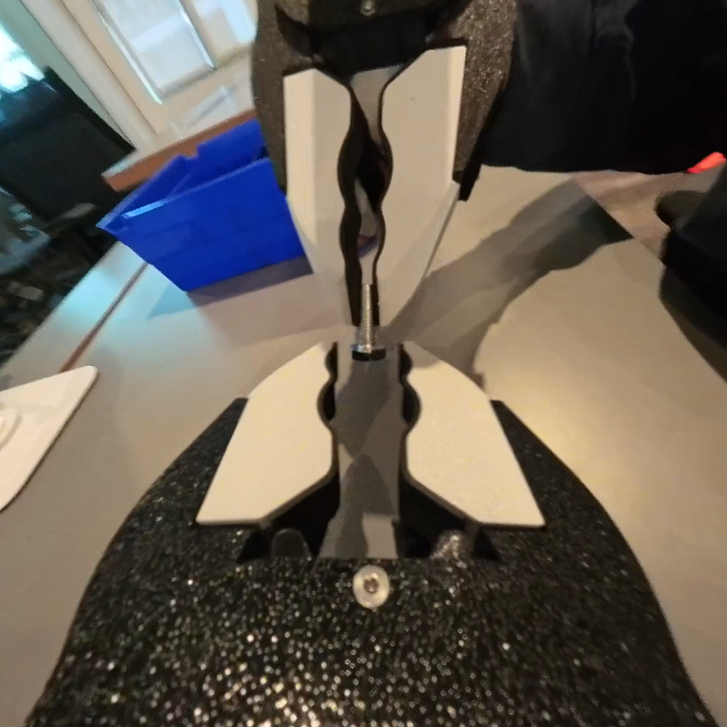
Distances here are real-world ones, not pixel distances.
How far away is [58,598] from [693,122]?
0.48m

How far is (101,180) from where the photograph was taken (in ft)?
3.91

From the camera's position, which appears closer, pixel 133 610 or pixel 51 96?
pixel 133 610

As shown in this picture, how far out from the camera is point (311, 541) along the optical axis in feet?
0.54

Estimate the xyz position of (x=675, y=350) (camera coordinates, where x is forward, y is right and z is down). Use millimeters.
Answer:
(165, 167, -6)

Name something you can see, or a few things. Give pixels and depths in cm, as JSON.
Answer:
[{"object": "glossy blue plastic bin", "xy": [220, 235], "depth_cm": 34.2}, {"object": "threaded steel bolt", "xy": [369, 312], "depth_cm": 12.4}, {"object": "smooth beige table", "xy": [561, 397], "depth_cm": 17.0}]

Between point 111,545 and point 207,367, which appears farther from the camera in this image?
point 207,367

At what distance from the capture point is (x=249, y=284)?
37.2cm

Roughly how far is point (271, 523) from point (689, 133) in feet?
1.00

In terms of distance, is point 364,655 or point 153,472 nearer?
point 364,655

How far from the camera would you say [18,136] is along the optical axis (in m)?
1.05

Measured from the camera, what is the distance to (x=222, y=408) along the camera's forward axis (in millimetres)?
256

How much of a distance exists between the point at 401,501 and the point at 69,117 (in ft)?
5.75

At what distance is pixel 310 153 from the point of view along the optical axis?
117 millimetres

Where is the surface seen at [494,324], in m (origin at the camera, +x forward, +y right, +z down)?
(0.216, 0.091, -0.026)

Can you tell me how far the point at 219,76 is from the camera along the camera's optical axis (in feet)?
10.37

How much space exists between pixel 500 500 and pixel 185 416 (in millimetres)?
267

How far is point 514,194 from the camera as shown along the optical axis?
0.31 metres
